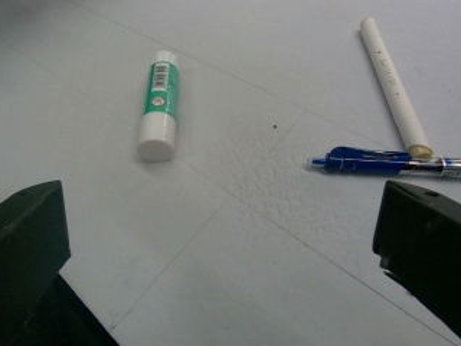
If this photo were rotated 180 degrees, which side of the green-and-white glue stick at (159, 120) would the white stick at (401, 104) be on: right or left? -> Left
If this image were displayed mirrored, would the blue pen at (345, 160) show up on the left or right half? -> Left
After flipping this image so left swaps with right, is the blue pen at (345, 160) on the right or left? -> Left
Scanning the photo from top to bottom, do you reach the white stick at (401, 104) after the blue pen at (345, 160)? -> No
